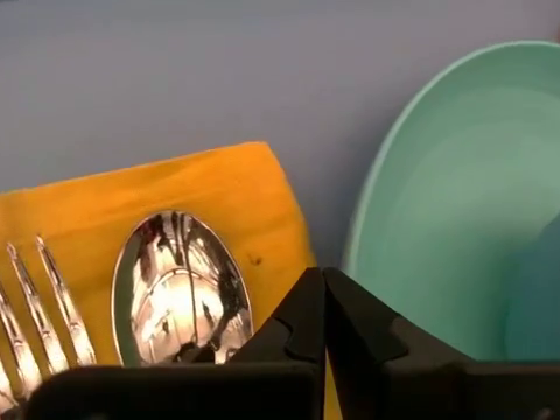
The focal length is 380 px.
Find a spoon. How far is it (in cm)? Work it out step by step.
Pixel: (180, 286)
Edge pixels: (113, 289), (244, 285)
Apparent size = √((244 − 113)² + (289 − 285)²) = 131 px
Real size ≈ 3.8 cm
Distance = focal length × real size ÷ apparent size = 380 × 3.8 ÷ 131 = 11.0 cm
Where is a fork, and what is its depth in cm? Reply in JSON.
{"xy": [27, 364], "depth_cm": 9.6}
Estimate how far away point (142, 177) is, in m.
0.12
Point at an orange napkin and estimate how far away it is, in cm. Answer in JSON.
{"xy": [204, 181], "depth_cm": 12.4}
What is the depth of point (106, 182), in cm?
11.2
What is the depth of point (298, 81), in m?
0.17
